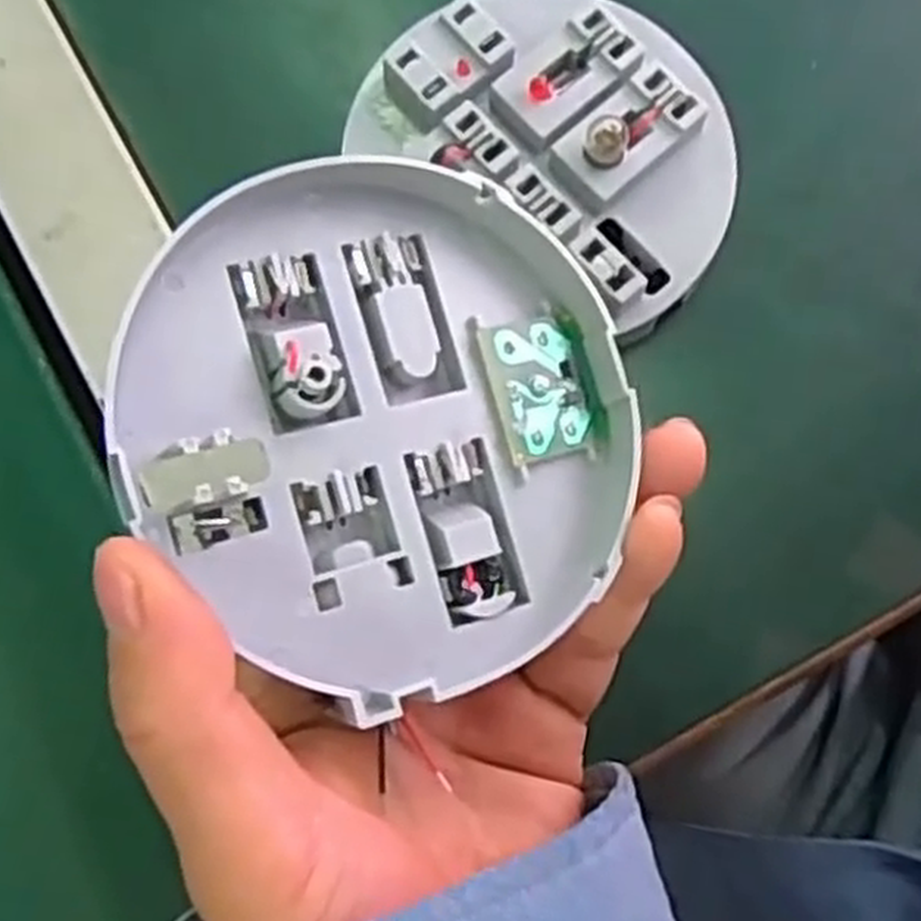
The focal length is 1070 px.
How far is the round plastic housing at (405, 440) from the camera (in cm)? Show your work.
Edge pixels: (373, 156), (373, 729)
True size ≈ 11.5 cm
Size in the image = 729 - 156 = 573 px
Distance from the camera = focal length · true size / size in the image = 1070 · 11.5 / 573 = 21.5 cm
